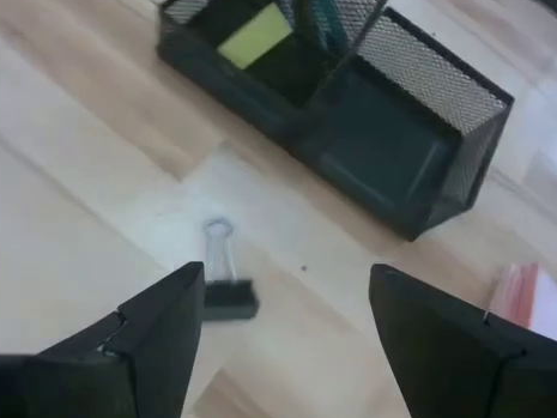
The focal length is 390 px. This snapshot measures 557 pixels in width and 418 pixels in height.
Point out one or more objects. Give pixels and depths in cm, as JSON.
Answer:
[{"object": "black clip", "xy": [228, 296], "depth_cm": 20.2}, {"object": "organizer", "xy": [346, 95], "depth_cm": 28.4}]

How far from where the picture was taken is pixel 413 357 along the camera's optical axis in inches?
3.34

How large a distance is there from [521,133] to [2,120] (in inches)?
14.77

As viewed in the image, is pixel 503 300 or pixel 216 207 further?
pixel 503 300

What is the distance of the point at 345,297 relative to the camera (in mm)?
230

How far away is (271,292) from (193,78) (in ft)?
0.474

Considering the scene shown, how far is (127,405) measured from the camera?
56 mm

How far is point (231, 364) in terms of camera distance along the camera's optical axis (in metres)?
0.198

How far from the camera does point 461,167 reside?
10.25 inches

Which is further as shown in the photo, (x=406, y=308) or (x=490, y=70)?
(x=490, y=70)

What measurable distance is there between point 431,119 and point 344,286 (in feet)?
0.492

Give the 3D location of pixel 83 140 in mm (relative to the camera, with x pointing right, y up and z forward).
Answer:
(-112, 39, 216)

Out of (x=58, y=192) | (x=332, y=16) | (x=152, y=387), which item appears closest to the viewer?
(x=152, y=387)

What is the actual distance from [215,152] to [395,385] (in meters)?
0.170

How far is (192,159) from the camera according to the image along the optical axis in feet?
0.762

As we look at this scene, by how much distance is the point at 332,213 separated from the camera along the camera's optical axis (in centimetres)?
24.8

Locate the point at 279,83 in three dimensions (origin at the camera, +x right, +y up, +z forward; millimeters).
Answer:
(0, 85, 262)

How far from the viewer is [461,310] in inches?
3.07
